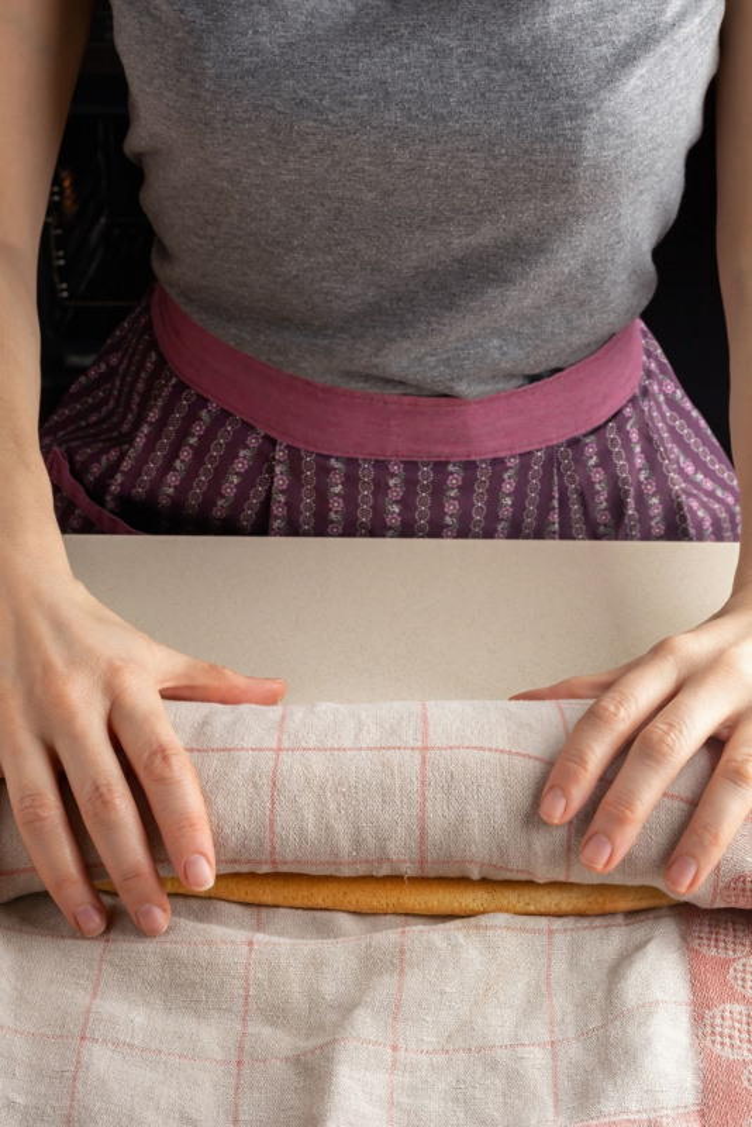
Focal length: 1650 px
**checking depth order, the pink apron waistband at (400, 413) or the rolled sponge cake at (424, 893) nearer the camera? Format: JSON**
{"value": "rolled sponge cake"}

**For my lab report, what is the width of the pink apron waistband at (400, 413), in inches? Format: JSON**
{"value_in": 1.5}

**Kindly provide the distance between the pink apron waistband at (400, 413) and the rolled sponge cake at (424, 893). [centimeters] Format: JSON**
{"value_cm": 37.5}

